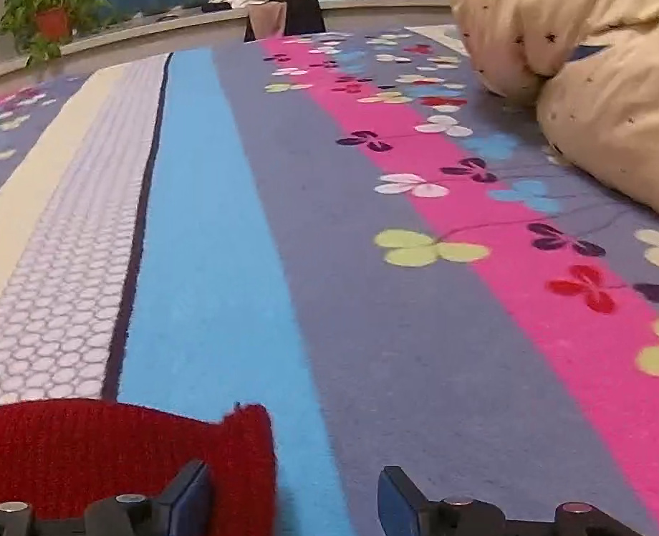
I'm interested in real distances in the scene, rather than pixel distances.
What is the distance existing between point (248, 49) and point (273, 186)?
853mm

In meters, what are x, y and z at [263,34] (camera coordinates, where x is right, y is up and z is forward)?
(-0.210, 0.800, 1.694)

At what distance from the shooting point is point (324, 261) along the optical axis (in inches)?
14.21

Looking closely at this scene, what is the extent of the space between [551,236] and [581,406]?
18.8cm

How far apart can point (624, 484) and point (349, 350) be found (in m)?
0.154

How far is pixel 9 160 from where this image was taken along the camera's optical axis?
658 millimetres

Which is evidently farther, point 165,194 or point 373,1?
point 373,1

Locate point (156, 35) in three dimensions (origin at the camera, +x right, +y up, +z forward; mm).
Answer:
(-578, 828, 1682)

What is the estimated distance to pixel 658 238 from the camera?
39.7 centimetres

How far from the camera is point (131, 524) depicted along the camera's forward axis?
0.278ft

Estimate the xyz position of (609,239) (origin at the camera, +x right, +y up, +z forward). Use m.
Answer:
(0.226, 0.030, 0.394)

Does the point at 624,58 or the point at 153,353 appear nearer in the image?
the point at 153,353

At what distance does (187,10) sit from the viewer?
197.3cm

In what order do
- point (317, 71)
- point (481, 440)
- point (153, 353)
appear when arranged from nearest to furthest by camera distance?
point (481, 440) → point (153, 353) → point (317, 71)

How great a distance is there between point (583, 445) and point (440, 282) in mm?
147

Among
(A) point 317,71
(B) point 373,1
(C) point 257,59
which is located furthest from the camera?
(B) point 373,1

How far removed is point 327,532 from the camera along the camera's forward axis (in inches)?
7.29

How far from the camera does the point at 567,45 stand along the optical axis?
46.4 centimetres

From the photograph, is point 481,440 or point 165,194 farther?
point 165,194

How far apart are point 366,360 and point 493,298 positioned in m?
0.100

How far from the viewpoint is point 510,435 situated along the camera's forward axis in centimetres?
22.4

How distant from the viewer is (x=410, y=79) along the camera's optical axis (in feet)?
2.784

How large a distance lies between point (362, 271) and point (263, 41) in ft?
3.647
